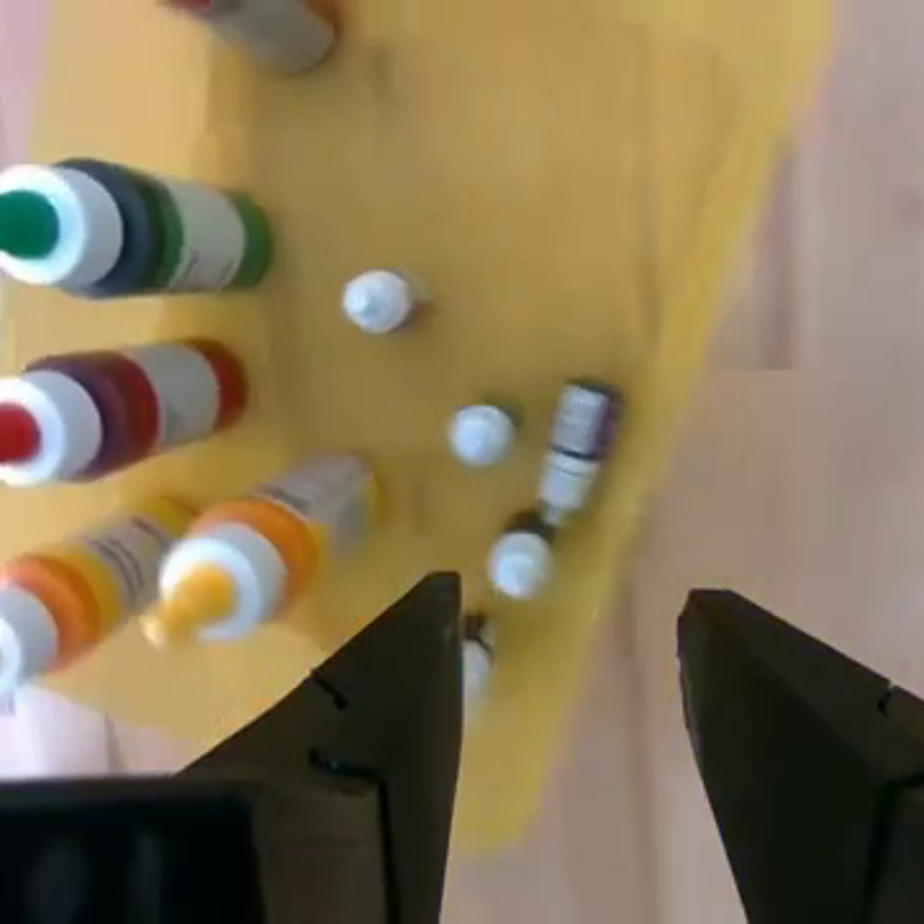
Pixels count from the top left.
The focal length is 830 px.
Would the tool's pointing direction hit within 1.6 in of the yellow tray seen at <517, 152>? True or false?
False
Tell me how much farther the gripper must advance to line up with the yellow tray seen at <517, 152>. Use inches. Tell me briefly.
7.3 in in the pointing direction.
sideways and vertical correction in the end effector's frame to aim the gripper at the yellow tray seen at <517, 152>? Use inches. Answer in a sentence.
It's 0.3 in to the left and 2.4 in up in the gripper's frame.
